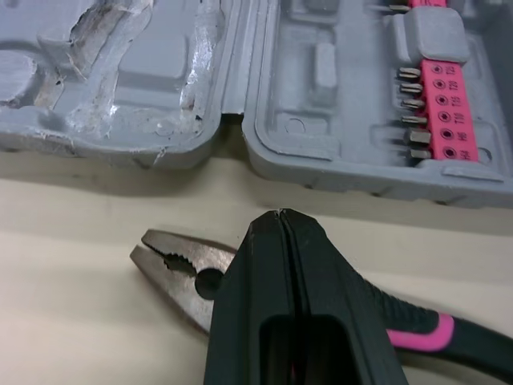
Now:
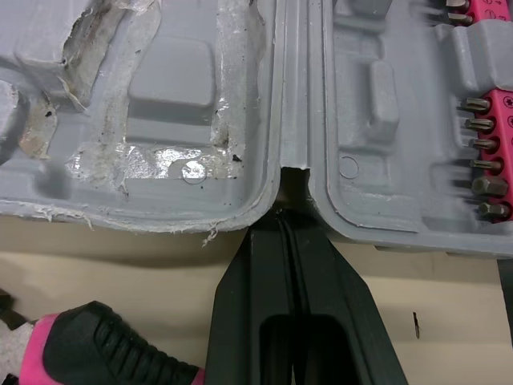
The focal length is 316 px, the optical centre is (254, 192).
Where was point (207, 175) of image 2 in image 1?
moved
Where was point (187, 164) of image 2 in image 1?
moved
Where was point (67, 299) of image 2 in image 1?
hidden
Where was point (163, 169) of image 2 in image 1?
moved
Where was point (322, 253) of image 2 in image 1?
on the gripper
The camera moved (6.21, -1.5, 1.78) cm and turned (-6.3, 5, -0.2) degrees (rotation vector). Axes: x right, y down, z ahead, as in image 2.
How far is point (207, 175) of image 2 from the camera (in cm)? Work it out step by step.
Match in image 1: it moved, so can't triangulate
Depth ≈ 9.8 cm
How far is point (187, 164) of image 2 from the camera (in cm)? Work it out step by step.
Match in image 1: it moved, so can't triangulate
Depth ≈ 9.9 cm
